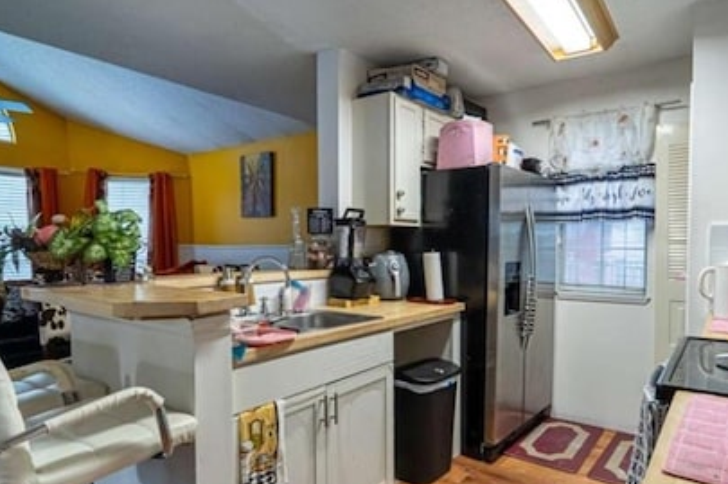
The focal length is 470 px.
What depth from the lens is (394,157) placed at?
2594 mm

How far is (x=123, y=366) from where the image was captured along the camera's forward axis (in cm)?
155

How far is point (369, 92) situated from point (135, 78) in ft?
11.2

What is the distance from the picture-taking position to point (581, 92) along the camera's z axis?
2.97m

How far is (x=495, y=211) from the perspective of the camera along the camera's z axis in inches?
97.3

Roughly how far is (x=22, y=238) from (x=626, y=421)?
3185 mm

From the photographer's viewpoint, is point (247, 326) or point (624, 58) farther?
point (624, 58)

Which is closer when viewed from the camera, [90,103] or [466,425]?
[466,425]

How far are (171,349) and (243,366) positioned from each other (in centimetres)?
22

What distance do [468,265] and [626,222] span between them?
1083mm

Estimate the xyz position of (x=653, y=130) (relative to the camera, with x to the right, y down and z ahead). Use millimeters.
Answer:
(1715, -656, 2663)

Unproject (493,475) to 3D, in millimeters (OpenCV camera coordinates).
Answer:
(671, 1197, 2322)

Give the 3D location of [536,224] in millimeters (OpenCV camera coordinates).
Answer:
(1056, -106, 2783)

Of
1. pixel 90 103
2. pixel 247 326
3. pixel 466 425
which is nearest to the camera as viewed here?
pixel 247 326

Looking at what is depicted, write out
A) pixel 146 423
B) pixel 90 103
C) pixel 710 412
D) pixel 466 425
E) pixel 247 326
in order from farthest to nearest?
1. pixel 90 103
2. pixel 466 425
3. pixel 247 326
4. pixel 146 423
5. pixel 710 412

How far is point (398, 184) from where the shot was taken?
262 centimetres

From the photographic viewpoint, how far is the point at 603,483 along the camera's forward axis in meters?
2.19

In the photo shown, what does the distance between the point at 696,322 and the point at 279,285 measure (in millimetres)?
1935

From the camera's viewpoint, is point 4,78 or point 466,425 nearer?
point 466,425

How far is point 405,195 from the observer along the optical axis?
2670 mm

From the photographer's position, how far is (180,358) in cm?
133

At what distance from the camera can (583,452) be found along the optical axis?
2523 millimetres

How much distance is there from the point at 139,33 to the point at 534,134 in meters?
2.40
